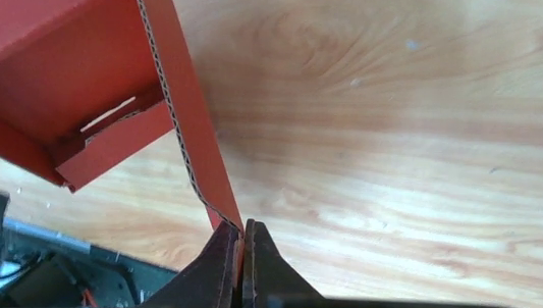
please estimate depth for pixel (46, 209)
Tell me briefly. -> 0.403 m or so.
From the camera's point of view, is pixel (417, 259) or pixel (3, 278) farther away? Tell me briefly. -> Pixel (3, 278), I'd say.
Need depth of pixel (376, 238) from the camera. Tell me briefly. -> 0.222 m, roughly.
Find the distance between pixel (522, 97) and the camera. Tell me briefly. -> I'd estimate 0.164 m.
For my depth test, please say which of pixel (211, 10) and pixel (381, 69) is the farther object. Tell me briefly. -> I'd go with pixel (211, 10).
